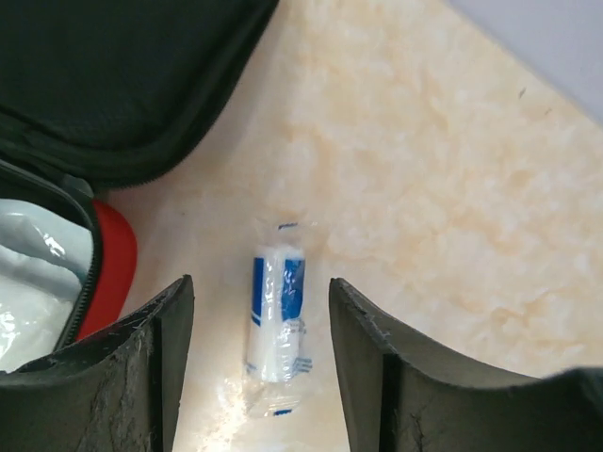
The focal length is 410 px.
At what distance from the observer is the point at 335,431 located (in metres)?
0.270

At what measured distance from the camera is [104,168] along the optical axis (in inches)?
6.25

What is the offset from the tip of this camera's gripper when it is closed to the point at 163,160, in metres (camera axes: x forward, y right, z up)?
(0.024, -0.045, 0.050)

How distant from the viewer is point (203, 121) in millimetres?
191

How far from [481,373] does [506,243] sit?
0.887 feet

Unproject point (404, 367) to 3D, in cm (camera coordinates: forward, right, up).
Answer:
(7.3, 1.8, -2.5)

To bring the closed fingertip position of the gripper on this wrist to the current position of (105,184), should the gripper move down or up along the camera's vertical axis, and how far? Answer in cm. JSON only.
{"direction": "up", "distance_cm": 3.9}

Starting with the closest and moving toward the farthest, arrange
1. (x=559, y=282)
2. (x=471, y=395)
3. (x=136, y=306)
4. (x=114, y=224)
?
(x=471, y=395)
(x=114, y=224)
(x=136, y=306)
(x=559, y=282)

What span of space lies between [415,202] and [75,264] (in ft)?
0.734

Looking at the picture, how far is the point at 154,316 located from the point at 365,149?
0.223 metres

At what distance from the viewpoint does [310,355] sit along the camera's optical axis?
0.270 metres

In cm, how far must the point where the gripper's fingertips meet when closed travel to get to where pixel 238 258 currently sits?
11.9

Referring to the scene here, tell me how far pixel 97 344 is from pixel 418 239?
0.813 ft

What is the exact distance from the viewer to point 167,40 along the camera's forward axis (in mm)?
200

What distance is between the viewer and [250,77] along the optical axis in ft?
0.903

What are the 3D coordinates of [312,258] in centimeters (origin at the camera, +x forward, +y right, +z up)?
(27.6, 0.7, -2.2)

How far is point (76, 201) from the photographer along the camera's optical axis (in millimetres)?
166

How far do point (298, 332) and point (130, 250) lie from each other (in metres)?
0.110

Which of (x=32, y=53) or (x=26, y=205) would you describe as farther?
(x=26, y=205)

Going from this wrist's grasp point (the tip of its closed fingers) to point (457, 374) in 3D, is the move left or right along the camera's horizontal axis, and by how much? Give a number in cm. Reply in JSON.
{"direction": "right", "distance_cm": 4.1}

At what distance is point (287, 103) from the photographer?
280mm

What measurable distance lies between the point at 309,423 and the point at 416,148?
20.4cm

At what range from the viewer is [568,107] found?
0.335 m

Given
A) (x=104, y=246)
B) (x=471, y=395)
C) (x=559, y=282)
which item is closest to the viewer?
(x=471, y=395)

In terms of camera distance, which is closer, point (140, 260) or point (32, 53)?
point (32, 53)

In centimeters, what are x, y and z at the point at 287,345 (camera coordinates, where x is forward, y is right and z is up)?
(23.8, -0.8, -7.0)

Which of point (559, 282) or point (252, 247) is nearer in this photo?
point (252, 247)
